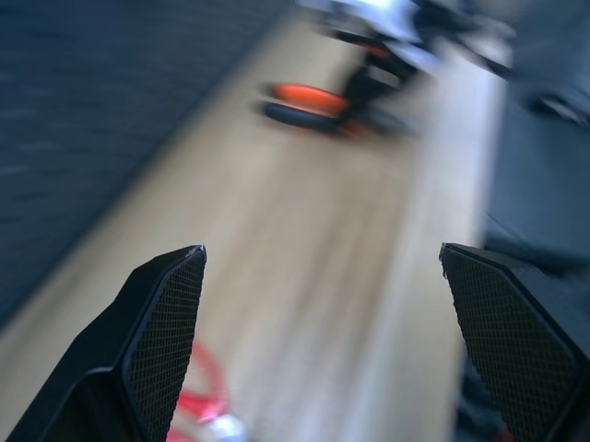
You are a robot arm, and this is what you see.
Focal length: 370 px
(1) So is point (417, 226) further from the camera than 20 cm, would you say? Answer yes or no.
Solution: yes
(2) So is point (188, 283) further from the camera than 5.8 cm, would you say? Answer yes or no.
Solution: yes
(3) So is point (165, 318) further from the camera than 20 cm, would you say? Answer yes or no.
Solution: no
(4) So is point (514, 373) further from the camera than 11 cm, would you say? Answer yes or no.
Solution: no
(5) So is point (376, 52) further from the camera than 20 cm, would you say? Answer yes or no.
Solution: yes
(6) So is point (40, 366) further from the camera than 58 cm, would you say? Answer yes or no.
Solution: no
